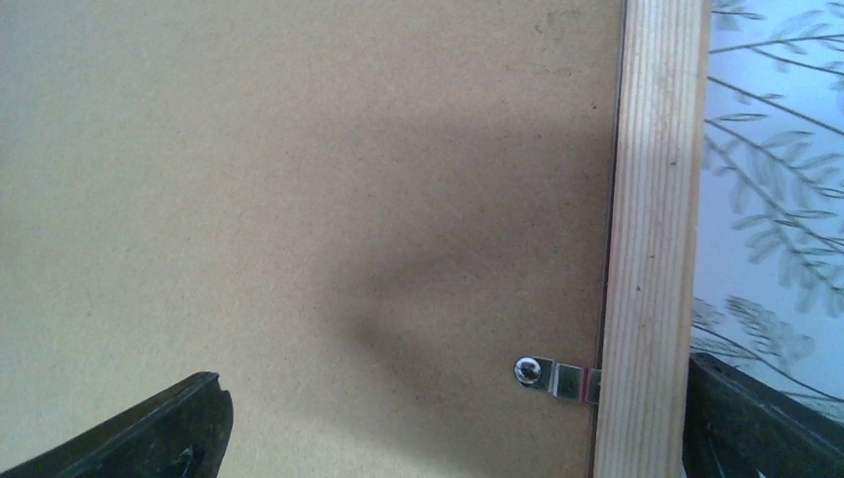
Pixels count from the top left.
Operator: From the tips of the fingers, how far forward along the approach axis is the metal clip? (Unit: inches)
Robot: 0.5 inches
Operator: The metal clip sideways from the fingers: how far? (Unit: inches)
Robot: right: 1.4 inches
